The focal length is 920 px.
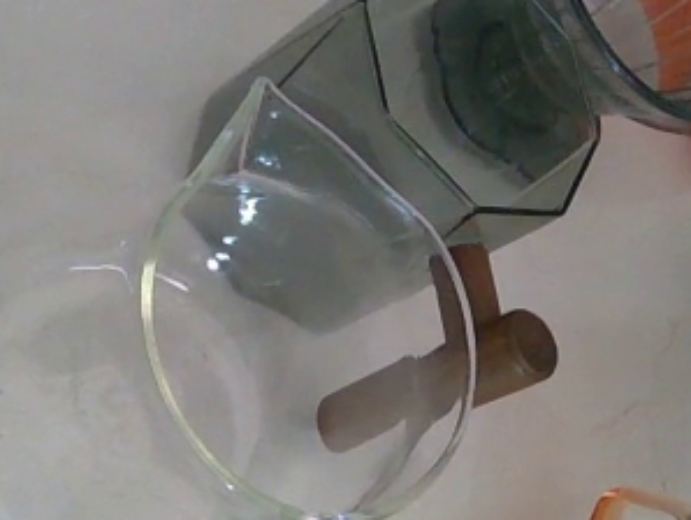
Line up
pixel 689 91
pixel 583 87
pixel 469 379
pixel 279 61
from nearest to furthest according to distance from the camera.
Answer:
pixel 469 379 → pixel 279 61 → pixel 583 87 → pixel 689 91

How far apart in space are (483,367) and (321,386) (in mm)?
81

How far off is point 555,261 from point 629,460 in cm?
8.7

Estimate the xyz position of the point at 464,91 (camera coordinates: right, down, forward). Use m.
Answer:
(0.047, -0.067, 0.370)

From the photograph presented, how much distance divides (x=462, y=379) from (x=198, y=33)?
0.166m

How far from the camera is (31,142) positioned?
268mm

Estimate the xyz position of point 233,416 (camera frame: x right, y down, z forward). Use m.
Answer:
(-0.035, 0.048, 0.278)

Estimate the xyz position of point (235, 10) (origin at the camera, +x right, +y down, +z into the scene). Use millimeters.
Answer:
(-40, -89, 330)

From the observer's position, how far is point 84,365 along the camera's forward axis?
256mm

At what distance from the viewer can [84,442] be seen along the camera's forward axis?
0.249m

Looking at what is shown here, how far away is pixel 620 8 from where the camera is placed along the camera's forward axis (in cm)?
38.3

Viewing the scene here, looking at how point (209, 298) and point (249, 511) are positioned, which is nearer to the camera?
point (249, 511)

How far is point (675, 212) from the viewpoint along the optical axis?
0.450 metres

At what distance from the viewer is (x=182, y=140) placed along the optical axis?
0.981 feet

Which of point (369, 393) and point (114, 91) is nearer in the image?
point (369, 393)

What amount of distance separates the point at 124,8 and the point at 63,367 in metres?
0.124

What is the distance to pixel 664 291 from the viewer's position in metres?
0.425

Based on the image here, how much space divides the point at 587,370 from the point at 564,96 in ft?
0.369

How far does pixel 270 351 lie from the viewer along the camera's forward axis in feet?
0.958

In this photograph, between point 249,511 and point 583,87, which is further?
point 583,87

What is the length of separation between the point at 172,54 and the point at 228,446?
0.433 feet

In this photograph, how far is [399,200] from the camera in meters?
0.218

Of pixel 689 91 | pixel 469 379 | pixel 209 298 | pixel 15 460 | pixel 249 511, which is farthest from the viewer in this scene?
pixel 689 91
